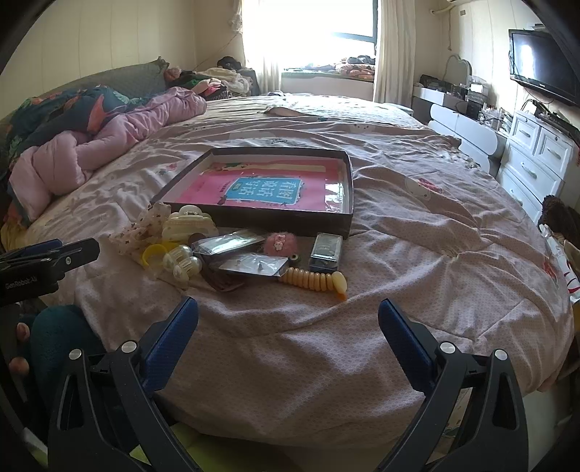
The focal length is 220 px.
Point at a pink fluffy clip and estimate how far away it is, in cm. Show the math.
Pixel: (282, 244)
Edges: (264, 244), (297, 244)
Size in the image = 297 − 264 = 33 px
Actual size ≈ 3.6 cm
Distance = focal length × actual size / size in the image = 220 × 3.6 / 33 = 24.0 cm
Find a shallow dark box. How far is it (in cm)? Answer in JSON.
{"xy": [299, 222], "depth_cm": 27.2}
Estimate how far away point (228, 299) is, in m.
0.208
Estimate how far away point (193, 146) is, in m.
0.584
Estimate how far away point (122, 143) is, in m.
0.682
